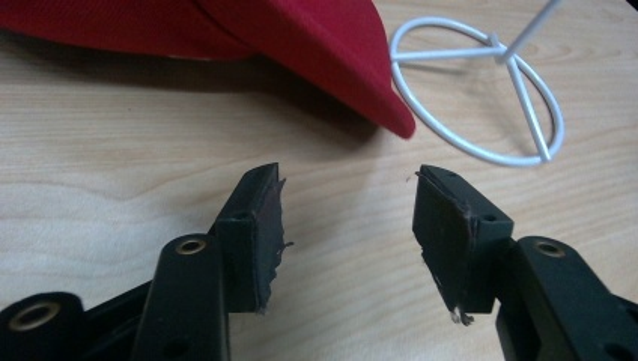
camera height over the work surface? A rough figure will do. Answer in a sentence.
The camera is at 13 cm.
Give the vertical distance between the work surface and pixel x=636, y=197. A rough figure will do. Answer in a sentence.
Its height is 0 cm.
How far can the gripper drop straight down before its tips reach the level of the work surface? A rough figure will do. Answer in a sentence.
I'd estimate 3 cm.
